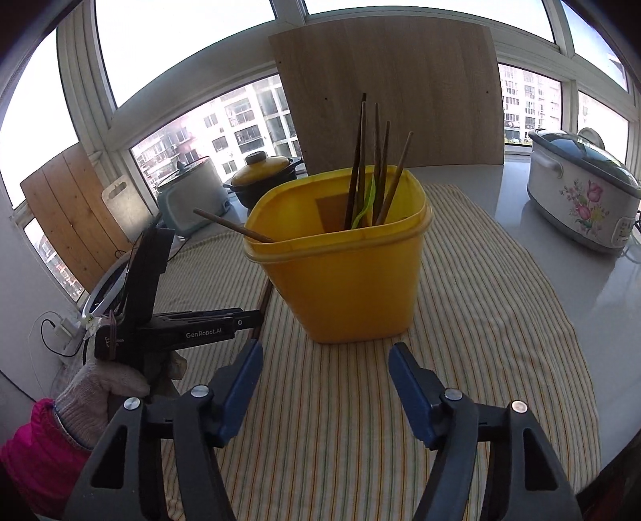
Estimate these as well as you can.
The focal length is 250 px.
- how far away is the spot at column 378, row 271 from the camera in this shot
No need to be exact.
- 16 centimetres
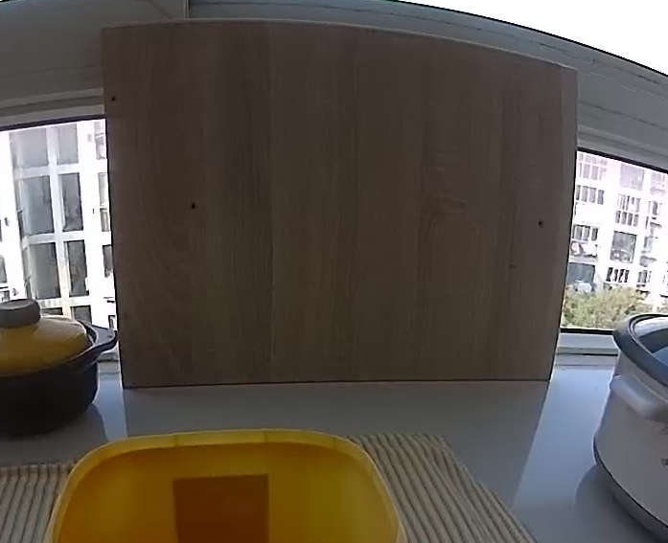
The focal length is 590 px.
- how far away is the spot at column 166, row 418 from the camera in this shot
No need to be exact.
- 57 centimetres
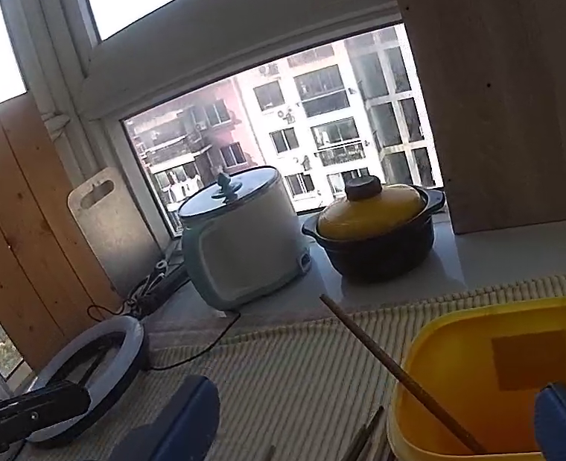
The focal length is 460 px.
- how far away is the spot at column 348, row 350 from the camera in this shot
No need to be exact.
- 49 centimetres
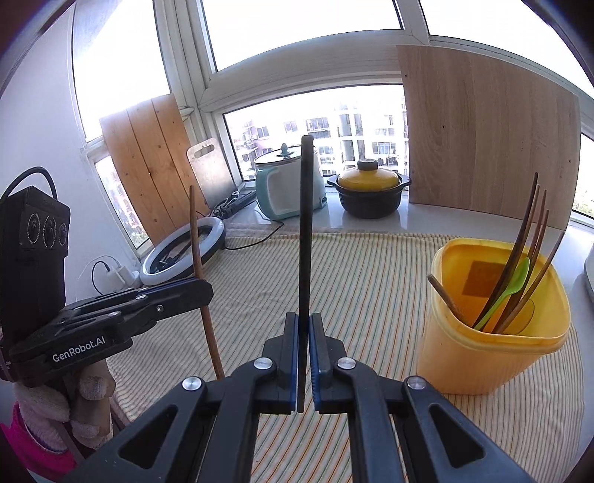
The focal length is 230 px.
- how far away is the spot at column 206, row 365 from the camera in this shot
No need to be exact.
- 28 centimetres
